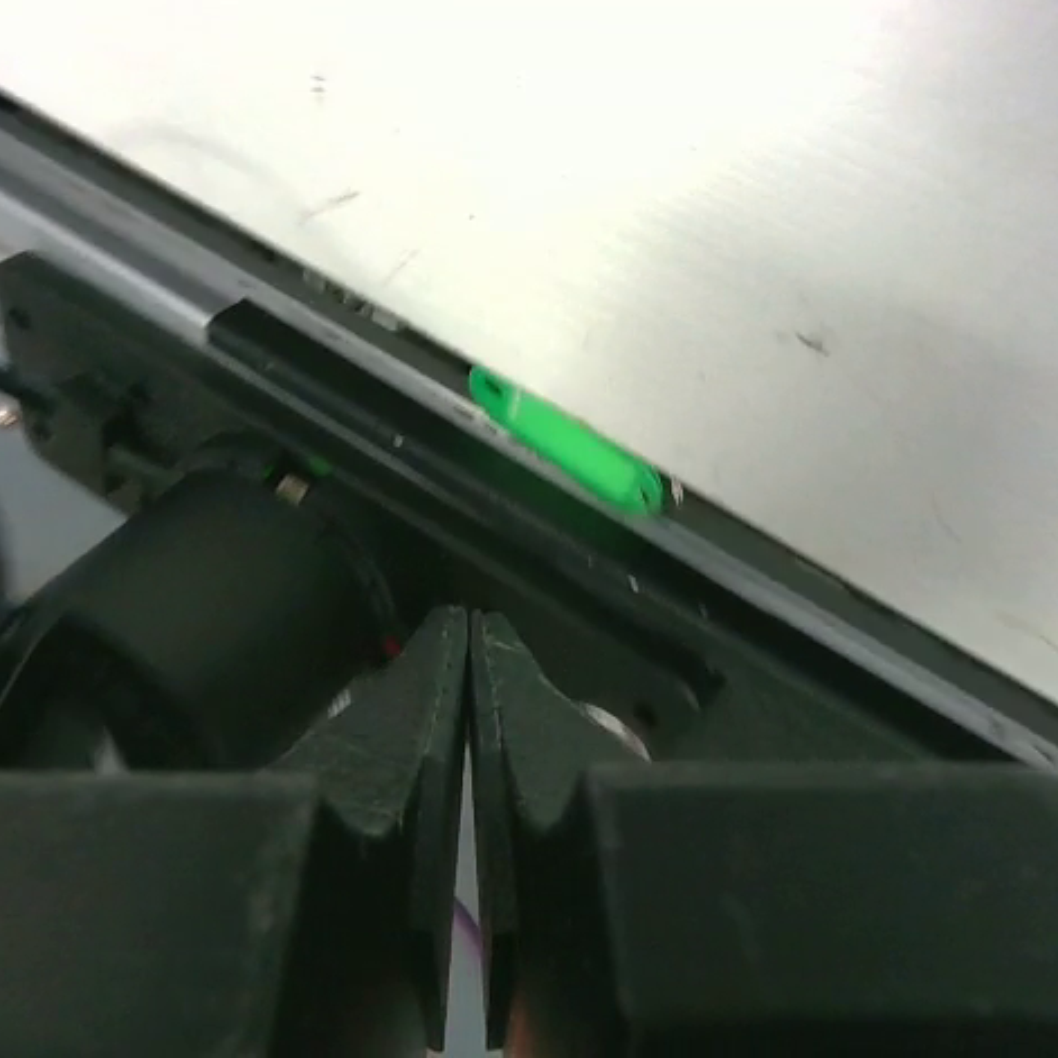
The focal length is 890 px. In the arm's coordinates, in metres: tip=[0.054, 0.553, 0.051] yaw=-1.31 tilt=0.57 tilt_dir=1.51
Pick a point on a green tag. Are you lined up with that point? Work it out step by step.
Green tag: pixel (621, 479)
Where the gripper would land: (586, 488)
Offset right in the image ≈ 0.008 m
Offset up in the image ≈ 0.005 m
Image right, in the arm's axes = (cos(yaw), sin(yaw)) = (cos(-1.31), sin(-1.31)) = (0.258, -0.966)
Image up, in the arm's axes = (-sin(yaw), cos(yaw)) = (0.966, 0.258)
Move = offset right · image right + offset up · image up = 0.008 · (0.258, -0.966) + 0.005 · (0.966, 0.258) = (0.007, -0.006) m
Target = tip + move = (0.054, 0.553) + (0.007, -0.006) = (0.061, 0.547) m
Distance to move = √(0.007² + (-0.006)²) = 0.009 m
Lined up (within 0.02 m)? 0.009 < 0.02, so yes
